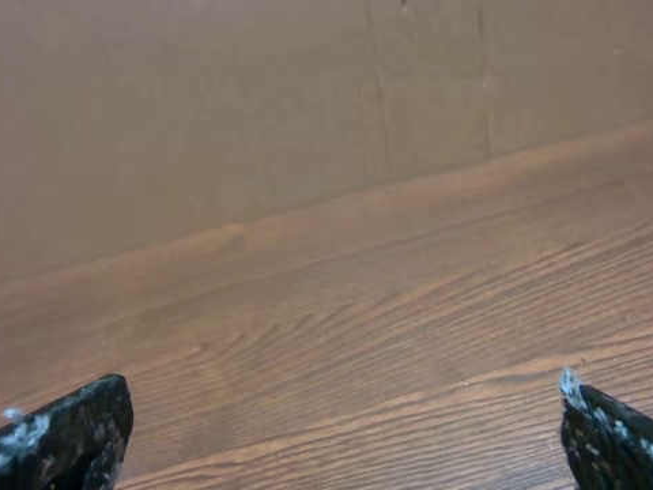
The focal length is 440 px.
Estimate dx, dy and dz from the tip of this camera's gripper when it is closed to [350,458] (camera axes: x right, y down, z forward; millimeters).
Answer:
(10, 99, 179)

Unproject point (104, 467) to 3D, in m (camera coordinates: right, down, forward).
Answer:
(-0.043, 0.043, 0.087)

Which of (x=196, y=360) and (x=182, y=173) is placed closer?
(x=196, y=360)

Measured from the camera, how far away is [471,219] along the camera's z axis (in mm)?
492

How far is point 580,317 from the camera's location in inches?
12.87

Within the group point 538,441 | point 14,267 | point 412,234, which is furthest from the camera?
point 14,267

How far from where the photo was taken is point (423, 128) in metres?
0.61

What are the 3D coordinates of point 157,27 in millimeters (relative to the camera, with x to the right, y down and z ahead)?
(-194, -250, 519)

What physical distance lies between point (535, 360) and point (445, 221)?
0.746 feet

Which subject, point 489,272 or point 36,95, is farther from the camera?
point 36,95

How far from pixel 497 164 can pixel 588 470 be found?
1.905ft

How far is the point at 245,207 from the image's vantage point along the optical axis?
62.7 cm

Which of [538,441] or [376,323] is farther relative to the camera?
[376,323]

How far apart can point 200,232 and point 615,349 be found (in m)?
0.51

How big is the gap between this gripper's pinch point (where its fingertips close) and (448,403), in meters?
0.22

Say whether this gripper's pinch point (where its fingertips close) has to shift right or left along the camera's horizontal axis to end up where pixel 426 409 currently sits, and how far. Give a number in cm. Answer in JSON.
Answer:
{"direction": "right", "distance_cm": 6.2}

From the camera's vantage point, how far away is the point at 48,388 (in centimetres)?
40.2

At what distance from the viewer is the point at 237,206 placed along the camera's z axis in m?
0.62

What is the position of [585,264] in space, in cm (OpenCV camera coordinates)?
(23.2, 1.8, 38.0)

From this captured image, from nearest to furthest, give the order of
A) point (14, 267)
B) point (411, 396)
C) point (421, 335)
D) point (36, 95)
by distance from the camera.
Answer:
point (411, 396) → point (421, 335) → point (36, 95) → point (14, 267)

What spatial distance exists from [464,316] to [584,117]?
452mm

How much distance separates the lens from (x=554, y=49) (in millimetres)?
580

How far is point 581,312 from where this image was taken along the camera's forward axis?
13.03 inches

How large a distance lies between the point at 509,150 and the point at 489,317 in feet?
1.23

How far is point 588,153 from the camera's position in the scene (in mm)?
579

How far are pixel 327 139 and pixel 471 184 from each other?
201 mm

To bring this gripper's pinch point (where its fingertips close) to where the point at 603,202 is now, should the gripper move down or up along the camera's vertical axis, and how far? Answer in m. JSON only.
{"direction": "up", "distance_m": 0.081}
